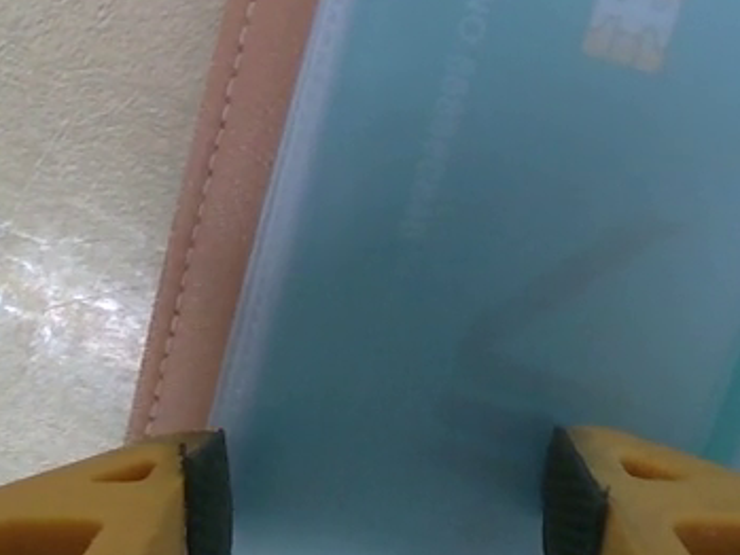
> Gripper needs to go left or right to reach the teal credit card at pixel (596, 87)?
right
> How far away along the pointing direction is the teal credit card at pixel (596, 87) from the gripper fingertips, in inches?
approximately 0.4 inches
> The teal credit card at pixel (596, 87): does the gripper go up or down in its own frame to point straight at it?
up
